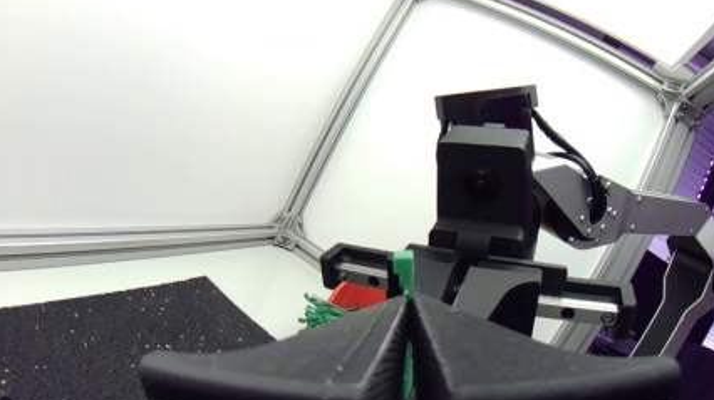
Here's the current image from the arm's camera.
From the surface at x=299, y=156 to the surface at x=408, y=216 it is 29.9 cm.
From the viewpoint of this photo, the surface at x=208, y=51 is 53.8 cm away.
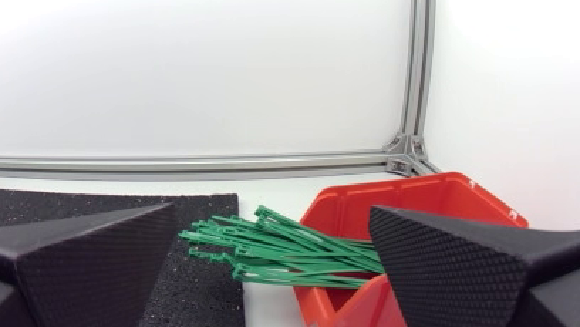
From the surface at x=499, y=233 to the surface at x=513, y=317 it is 2.3 cm.
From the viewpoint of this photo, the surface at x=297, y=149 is 67.9 cm away.
